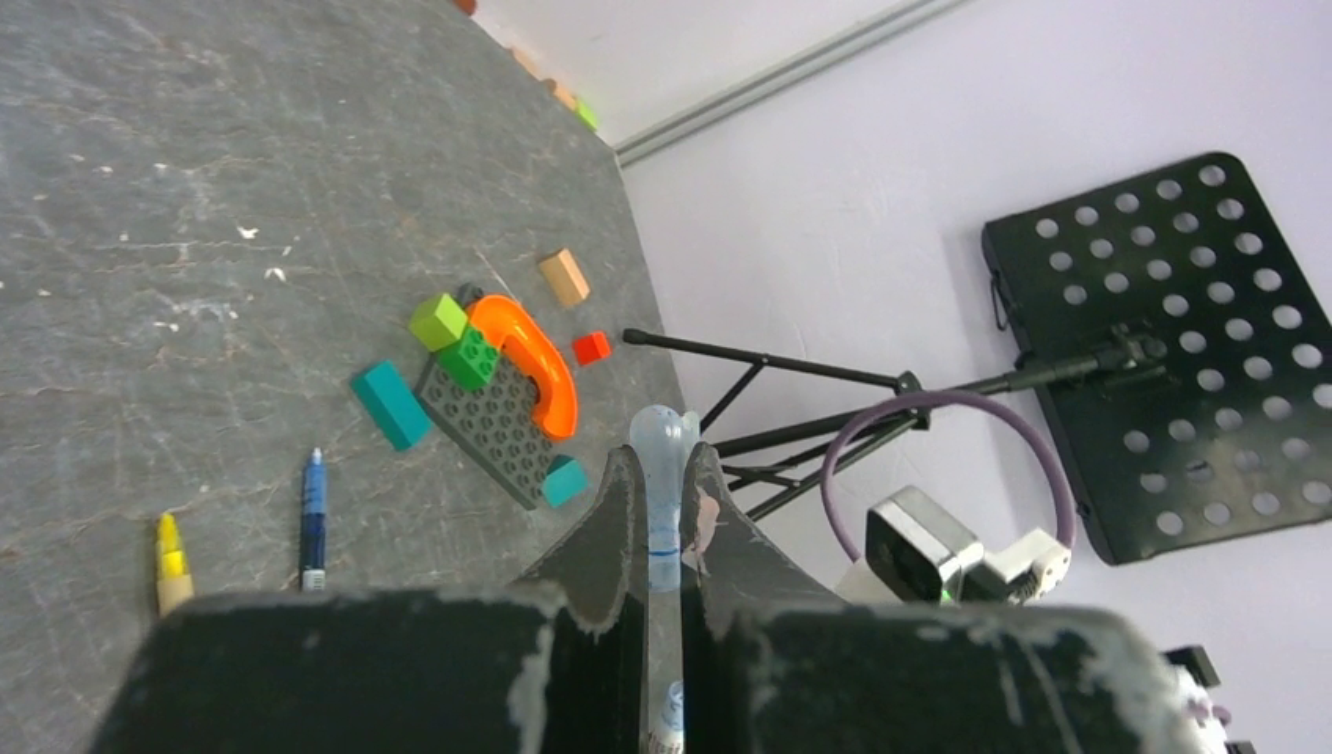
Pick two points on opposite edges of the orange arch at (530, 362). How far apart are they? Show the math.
True span ≈ 12.5 cm
Opposite edges: (488, 296), (574, 429)
Span in the image = sqrt((574 - 488)^2 + (429 - 296)^2) = 158 px
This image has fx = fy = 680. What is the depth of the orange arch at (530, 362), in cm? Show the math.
Depth = focal length * true span / span in the image = 680 * 12.5 / 158 = 53.8 cm
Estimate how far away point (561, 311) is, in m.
0.655
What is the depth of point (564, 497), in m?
0.534
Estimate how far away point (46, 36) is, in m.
0.294
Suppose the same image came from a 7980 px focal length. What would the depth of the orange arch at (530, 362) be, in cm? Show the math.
Depth = focal length * true span / span in the image = 7980 * 12.5 / 158 = 631.3 cm
